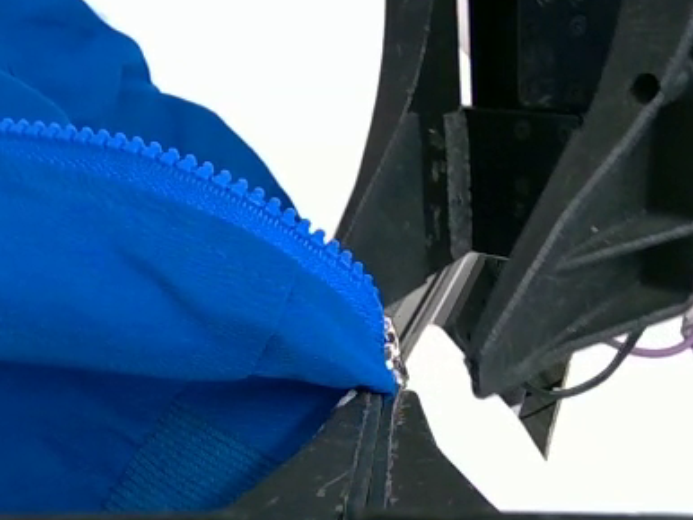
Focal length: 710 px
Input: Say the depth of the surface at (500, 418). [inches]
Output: The surface at (500, 418) lies at roughly 16.7 inches from the camera.
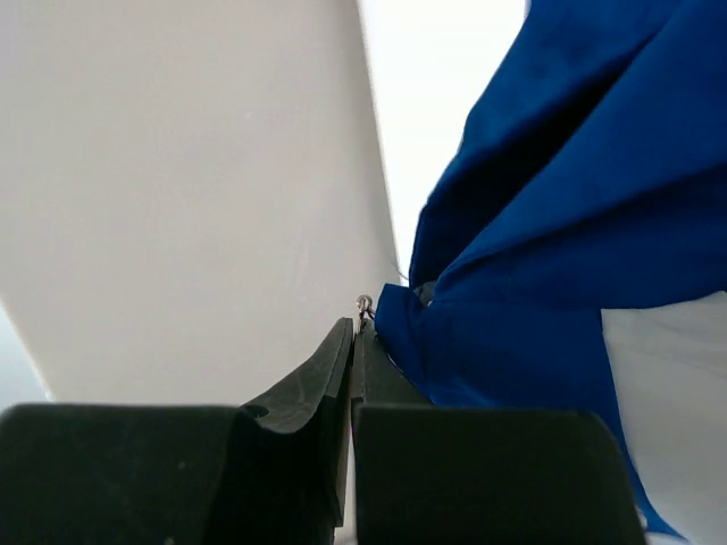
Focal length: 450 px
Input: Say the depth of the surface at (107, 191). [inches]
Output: The surface at (107, 191) lies at roughly 22.9 inches from the camera.
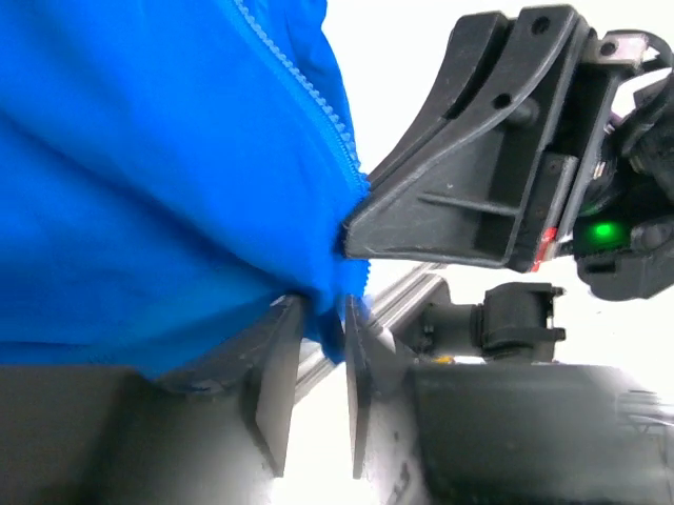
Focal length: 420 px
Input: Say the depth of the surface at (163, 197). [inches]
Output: The surface at (163, 197) lies at roughly 5.3 inches from the camera.
